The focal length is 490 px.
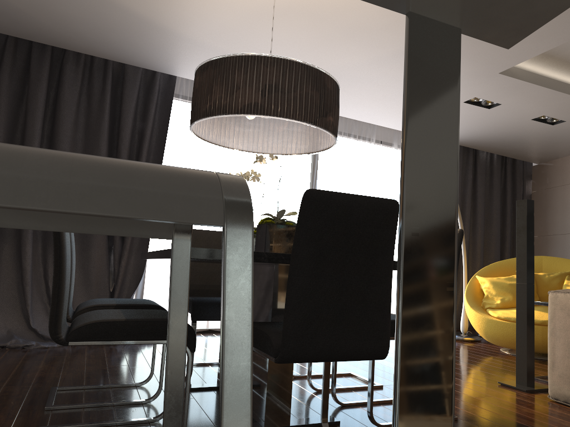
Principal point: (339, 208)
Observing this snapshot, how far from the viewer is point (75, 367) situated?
3.18m

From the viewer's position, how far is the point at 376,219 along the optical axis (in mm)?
1687

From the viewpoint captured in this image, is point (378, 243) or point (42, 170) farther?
point (378, 243)

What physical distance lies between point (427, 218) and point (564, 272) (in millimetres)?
5256

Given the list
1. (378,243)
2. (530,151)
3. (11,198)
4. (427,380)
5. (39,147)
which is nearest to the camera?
(11,198)

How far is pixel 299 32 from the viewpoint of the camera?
3.73 metres

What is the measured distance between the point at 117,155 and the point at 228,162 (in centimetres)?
117

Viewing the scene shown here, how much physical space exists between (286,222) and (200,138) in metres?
0.84

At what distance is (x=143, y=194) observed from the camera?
1.47 feet

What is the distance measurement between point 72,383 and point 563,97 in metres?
4.68

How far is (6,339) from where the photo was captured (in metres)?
3.79

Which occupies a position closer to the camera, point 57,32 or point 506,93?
point 57,32

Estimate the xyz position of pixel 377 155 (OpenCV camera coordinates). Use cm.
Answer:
(52, -71, 652)

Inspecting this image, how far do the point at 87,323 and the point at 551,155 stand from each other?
6.63 m

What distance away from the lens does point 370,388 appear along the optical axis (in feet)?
7.36

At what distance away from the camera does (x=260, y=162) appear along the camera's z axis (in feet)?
7.68

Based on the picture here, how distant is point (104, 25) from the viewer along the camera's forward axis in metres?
3.78

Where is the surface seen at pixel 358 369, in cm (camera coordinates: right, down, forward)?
(14, 119, 360)

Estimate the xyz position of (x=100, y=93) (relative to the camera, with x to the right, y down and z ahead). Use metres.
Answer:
(-2.23, -1.08, 4.58)

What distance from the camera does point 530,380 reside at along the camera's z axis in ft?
10.6

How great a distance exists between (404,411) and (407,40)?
1.16 feet

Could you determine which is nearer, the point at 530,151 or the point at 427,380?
the point at 427,380

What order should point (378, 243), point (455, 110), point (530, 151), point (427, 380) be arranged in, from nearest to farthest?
1. point (427, 380)
2. point (455, 110)
3. point (378, 243)
4. point (530, 151)
